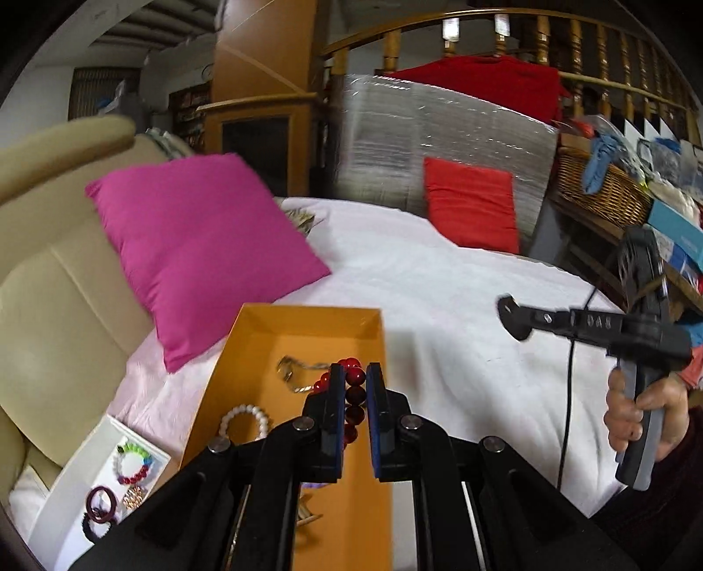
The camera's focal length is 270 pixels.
range to the open orange box at [307, 323]: 379mm
true distance the open orange box at [307, 323] to the surface at [304, 473]: 319mm
depth of the surface at [302, 457]: 68mm
distance the surface at [137, 391] to the white textured bedspread at [439, 286]: 595mm
lens-to-white textured bedspread at [439, 286] distance: 567mm
farther target (the surface at [247, 337], the surface at [253, 494]): The surface at [247, 337]
